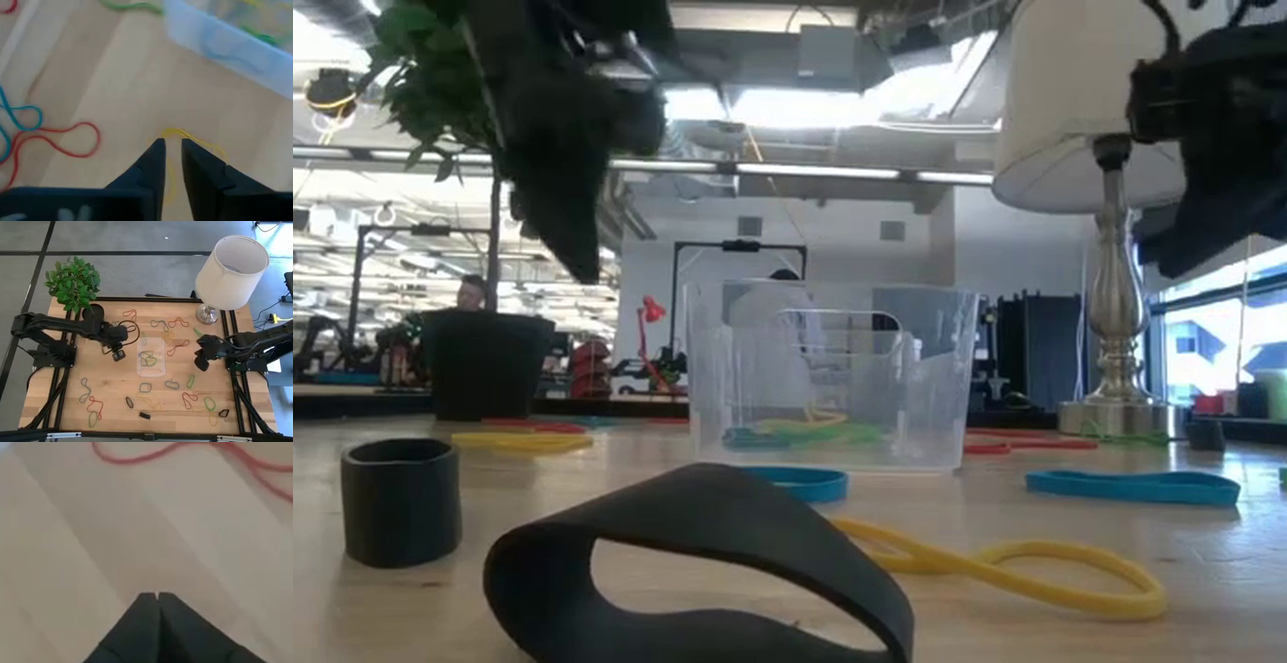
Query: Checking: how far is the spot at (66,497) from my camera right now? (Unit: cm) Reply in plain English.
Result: That's 24.1 centimetres.
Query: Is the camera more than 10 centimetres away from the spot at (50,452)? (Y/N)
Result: Y
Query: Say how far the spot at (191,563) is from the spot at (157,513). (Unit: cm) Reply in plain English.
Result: Somewhere around 3.4 centimetres.
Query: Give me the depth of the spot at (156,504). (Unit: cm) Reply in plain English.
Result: 23.2 centimetres or so.
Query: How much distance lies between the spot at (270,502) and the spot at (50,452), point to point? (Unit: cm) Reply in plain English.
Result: About 13.2 centimetres apart.
